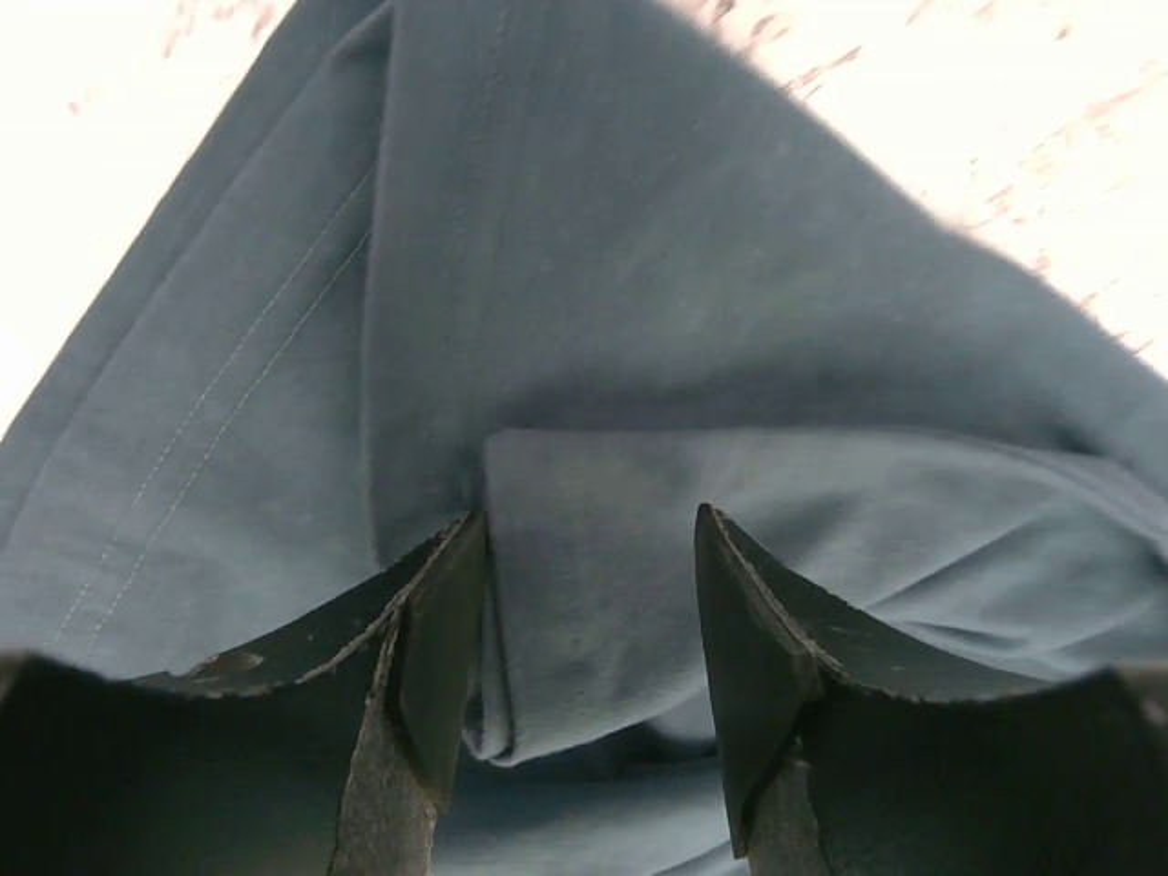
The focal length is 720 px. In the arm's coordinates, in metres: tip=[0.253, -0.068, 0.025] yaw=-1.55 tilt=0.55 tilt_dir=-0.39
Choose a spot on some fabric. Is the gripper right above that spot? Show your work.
Fabric: at (513, 256)
Where the gripper would land: (586, 530)
Error right in the picture ≈ -0.011 m
Error up in the picture ≈ 0.055 m
Picture right, in the arm's axes = (cos(yaw), sin(yaw)) = (cos(-1.55), sin(-1.55)) = (0.021, -1.000)
Picture up, in the arm's axes = (-sin(yaw), cos(yaw)) = (1.000, 0.021)
Move = error right × picture right + error up × picture up = -0.011 × (0.021, -1.000) + 0.055 × (1.000, 0.021) = (0.055, 0.012) m
Target = tip + move = (0.253, -0.068) + (0.055, 0.012) = (0.308, -0.056) m
Length of the move = √(0.055² + 0.012²) = 0.056 m
Lined up (within 0.02 m)? 0.056 ≥ 0.02, so no
